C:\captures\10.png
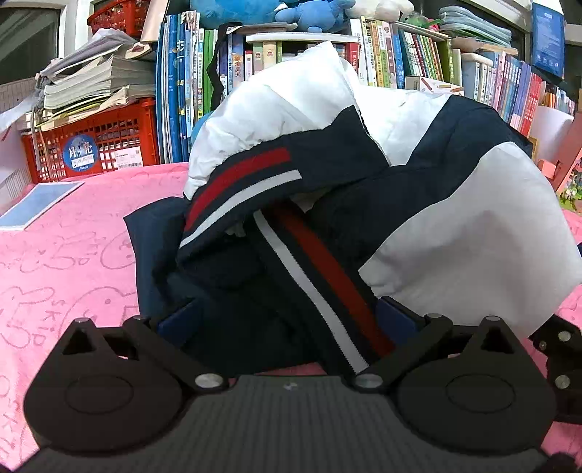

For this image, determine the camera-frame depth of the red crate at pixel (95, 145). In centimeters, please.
39.3
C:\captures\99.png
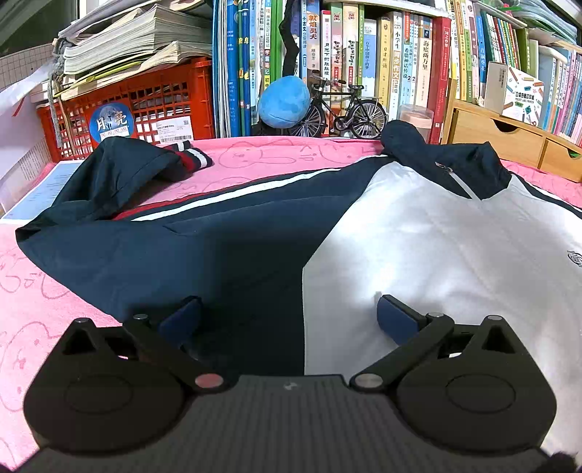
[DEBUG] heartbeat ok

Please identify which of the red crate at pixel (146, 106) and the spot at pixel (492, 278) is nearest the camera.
spot at pixel (492, 278)
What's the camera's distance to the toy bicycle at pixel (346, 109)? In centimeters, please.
37.8
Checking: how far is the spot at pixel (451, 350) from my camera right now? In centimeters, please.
7.8
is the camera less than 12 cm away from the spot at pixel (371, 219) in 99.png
No.
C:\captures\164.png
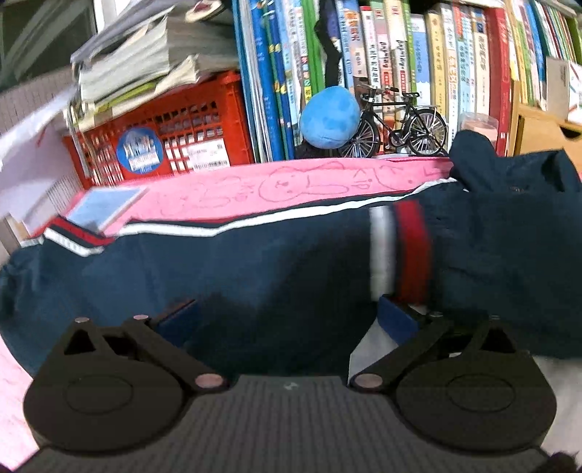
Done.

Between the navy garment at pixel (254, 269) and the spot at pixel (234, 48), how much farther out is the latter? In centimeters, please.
10.9
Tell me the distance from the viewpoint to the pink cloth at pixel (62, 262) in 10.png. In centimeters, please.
20.4
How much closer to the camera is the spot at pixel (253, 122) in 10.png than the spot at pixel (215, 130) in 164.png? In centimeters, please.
14.1
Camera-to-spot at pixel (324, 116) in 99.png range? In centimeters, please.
37.6
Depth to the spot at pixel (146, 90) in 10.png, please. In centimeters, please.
35.9
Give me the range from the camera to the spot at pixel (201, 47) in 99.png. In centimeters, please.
28.8
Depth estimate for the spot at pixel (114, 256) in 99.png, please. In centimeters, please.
14.3
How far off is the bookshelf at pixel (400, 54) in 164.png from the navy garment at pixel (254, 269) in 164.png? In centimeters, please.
30.9
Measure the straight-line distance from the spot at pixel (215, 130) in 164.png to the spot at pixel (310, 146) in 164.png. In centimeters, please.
12.1
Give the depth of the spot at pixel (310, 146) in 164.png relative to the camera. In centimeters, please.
32.0
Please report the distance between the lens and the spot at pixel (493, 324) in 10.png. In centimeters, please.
7.5
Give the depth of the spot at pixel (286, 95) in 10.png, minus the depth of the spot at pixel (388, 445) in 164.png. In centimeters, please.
14.3
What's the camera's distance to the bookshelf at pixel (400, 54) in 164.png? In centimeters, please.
26.6
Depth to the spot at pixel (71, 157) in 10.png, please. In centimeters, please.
39.6
